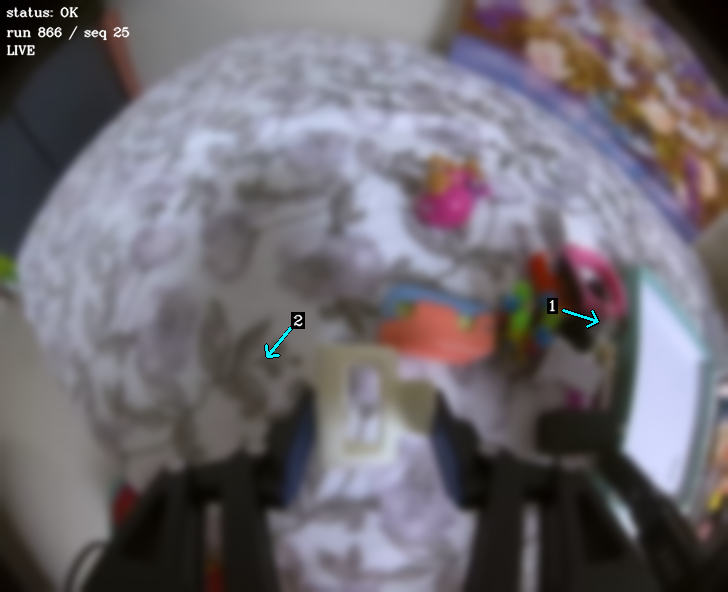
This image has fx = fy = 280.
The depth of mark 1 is 15.4 centimeters.
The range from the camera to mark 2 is 16.3 centimeters.
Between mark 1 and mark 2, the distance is 23.1 centimeters.
